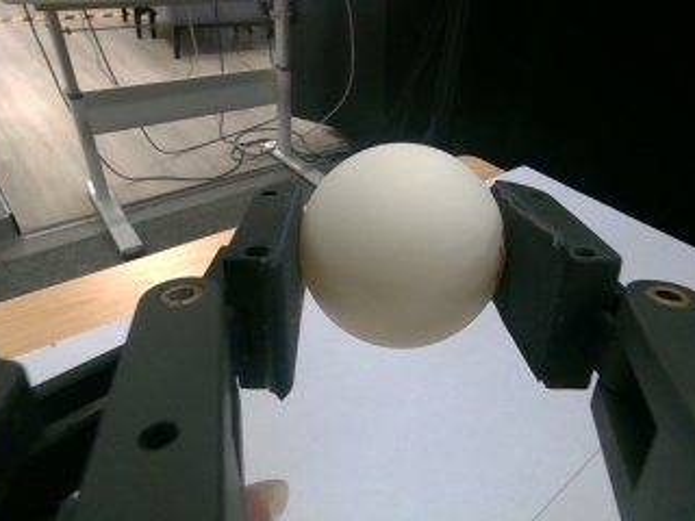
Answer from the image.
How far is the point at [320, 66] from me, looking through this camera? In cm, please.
214.7 centimeters from the camera.
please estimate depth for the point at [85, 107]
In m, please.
The camera is 1.619 meters from the point at [85, 107].
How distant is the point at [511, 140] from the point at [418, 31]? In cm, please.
It's about 57.3 centimeters.
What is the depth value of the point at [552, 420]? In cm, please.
Approximately 33.0 centimeters.
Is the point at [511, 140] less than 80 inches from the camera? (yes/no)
yes
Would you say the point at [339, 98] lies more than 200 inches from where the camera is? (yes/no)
no
